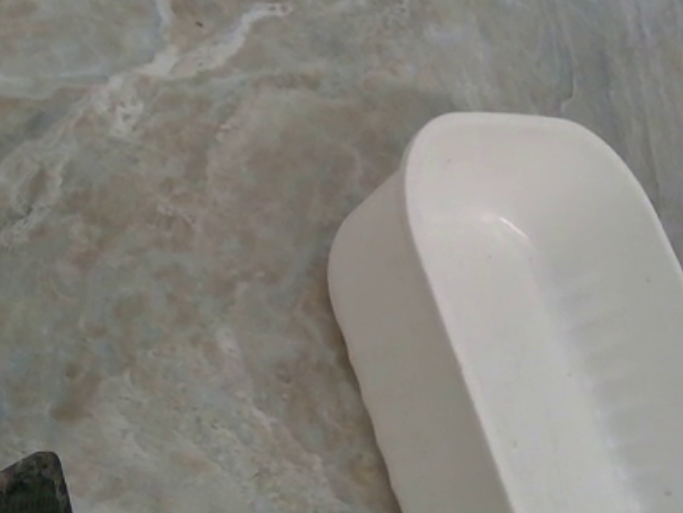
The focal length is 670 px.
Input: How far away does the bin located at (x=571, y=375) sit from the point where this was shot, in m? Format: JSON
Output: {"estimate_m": 0.320}
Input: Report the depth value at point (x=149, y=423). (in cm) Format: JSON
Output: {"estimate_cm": 19.9}
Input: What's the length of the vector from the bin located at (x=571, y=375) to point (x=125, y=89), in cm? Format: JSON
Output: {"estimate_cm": 23.6}
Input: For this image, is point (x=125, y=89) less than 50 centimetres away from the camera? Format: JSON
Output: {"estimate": true}
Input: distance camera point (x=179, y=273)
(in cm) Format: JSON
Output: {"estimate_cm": 22.3}
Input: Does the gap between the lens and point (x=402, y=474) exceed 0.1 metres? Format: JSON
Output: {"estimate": true}
